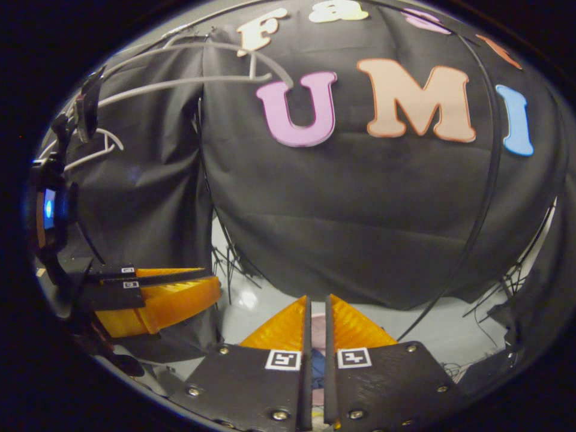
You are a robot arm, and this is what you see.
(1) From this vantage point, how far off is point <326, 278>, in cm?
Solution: 85.7 centimeters
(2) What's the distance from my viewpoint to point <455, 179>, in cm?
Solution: 41.1 centimeters
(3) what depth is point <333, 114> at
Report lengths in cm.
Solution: 50.5 centimeters
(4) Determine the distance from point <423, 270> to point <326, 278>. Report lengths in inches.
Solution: 18.0 inches
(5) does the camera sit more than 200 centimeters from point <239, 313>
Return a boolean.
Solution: false
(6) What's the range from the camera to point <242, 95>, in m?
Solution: 0.605 meters
